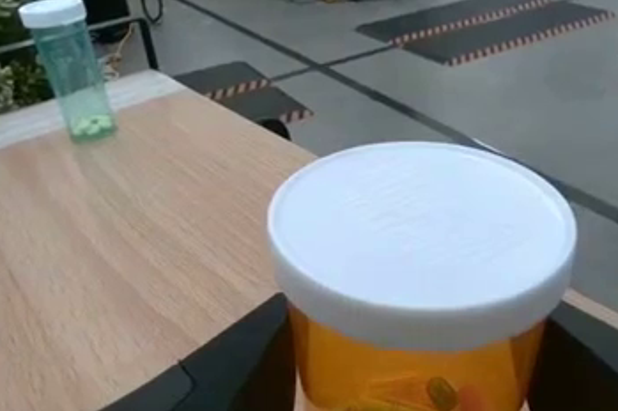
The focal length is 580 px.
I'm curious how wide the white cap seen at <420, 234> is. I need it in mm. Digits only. 44
